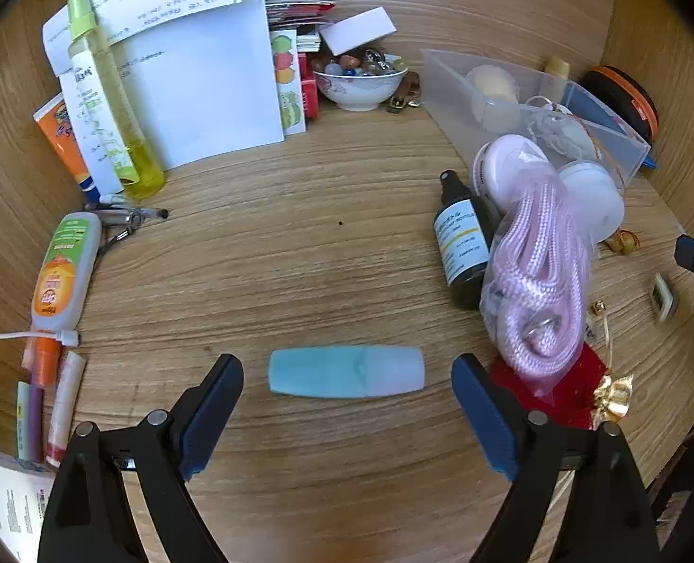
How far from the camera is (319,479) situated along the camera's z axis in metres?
0.108

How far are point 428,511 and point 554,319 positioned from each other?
0.329 ft

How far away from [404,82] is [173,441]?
1.209 feet

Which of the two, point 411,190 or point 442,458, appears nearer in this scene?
point 442,458

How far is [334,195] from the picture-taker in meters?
0.205

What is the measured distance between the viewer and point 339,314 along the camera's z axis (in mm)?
154

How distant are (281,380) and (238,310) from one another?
0.052 metres

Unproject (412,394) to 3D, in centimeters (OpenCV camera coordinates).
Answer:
(3.1, 5.4, 12.9)

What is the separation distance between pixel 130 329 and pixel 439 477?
19.5cm

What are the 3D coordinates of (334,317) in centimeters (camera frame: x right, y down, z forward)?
(-0.7, 1.9, 15.3)

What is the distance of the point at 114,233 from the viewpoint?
192 mm

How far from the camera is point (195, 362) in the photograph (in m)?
0.138

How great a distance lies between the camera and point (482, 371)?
93 millimetres

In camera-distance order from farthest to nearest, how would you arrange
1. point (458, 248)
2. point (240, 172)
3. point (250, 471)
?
1. point (240, 172)
2. point (458, 248)
3. point (250, 471)

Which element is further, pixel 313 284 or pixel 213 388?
pixel 313 284

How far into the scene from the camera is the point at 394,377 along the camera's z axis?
12.5 cm

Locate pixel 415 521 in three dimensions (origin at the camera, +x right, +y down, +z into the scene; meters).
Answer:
(0.031, 0.107, 0.095)

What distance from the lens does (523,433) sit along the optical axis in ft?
0.200

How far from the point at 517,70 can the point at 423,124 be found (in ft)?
0.550

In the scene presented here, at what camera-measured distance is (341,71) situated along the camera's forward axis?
0.229 m

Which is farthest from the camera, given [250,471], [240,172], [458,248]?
[240,172]

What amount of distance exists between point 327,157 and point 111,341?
0.220 m

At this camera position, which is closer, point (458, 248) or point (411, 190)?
point (458, 248)
